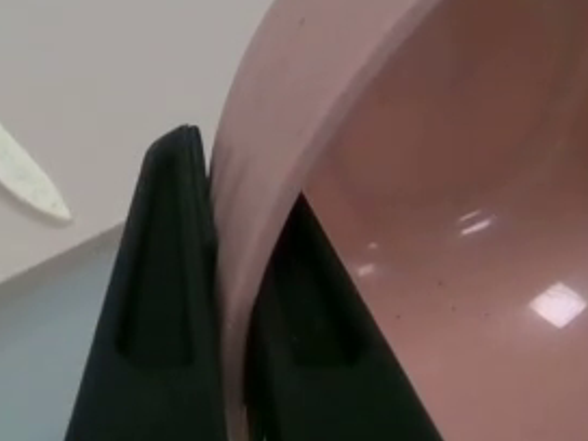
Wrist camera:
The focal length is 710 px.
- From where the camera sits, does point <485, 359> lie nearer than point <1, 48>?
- Yes
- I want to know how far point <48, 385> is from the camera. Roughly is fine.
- 0.44 m
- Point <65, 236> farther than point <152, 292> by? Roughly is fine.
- 0.27 m
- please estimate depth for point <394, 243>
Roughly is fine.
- 0.16 m
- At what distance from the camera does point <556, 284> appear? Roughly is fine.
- 0.17 m
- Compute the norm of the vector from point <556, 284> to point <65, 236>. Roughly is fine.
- 0.26 m
